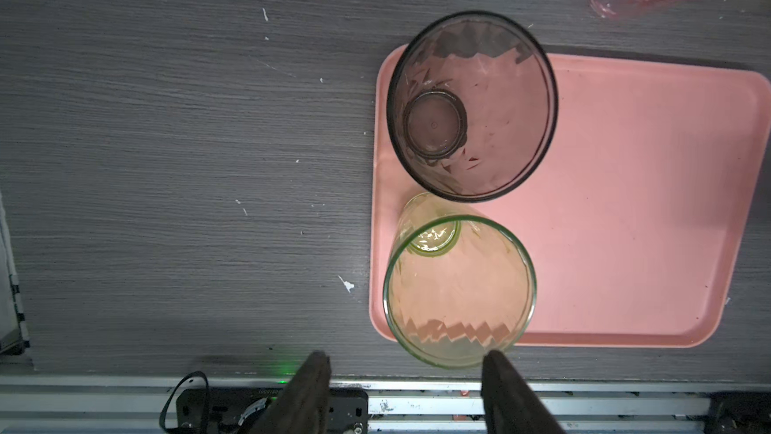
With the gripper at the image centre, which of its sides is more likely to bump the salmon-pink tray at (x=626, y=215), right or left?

right

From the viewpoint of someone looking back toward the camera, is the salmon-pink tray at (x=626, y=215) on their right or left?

left

